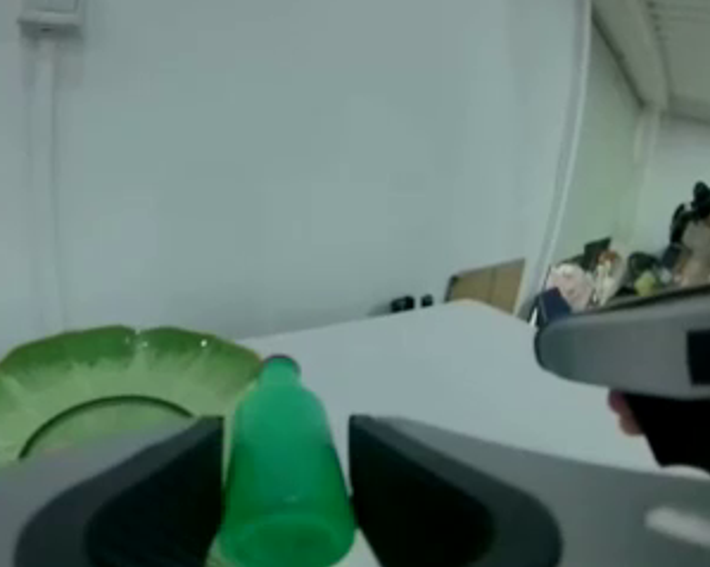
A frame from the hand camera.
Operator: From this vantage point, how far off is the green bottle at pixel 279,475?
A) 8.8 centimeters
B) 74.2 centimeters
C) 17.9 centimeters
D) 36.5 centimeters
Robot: A) 8.8 centimeters
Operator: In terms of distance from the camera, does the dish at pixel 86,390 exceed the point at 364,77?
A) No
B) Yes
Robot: A) No
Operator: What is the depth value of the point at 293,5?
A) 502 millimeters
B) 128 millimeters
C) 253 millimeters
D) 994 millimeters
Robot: A) 502 millimeters
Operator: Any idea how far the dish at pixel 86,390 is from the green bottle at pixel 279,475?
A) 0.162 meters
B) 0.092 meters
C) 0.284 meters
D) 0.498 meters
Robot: A) 0.162 meters
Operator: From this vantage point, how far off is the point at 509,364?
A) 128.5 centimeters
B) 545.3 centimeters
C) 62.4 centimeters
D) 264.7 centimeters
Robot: C) 62.4 centimeters
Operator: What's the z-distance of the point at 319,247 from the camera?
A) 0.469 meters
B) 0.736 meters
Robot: B) 0.736 meters
